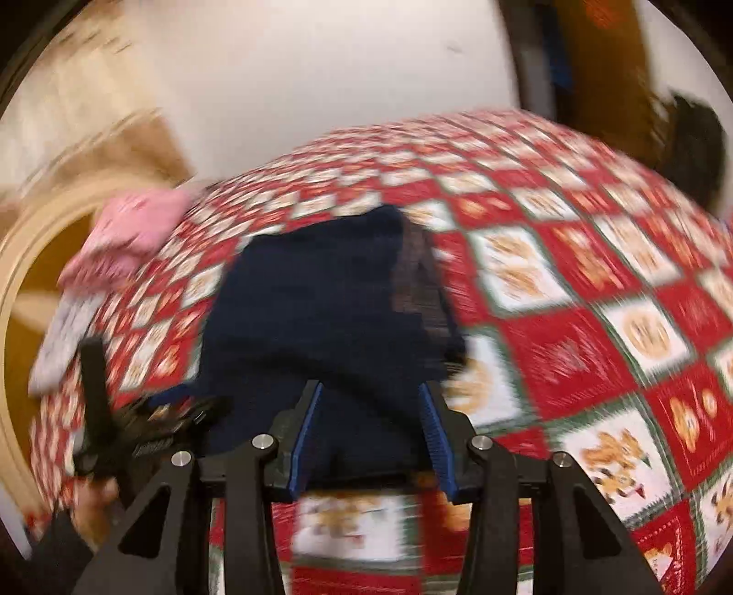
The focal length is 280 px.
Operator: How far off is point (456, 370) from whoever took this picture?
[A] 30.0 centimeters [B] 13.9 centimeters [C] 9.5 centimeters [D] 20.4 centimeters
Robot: D
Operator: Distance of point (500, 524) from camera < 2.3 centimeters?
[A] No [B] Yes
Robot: A
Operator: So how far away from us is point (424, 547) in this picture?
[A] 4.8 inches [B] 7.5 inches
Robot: A
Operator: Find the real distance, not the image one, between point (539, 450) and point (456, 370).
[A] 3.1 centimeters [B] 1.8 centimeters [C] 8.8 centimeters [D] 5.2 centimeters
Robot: C
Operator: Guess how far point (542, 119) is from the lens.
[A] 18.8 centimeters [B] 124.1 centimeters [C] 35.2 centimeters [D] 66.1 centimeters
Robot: D
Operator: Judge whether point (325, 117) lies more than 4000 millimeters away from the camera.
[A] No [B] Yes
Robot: A
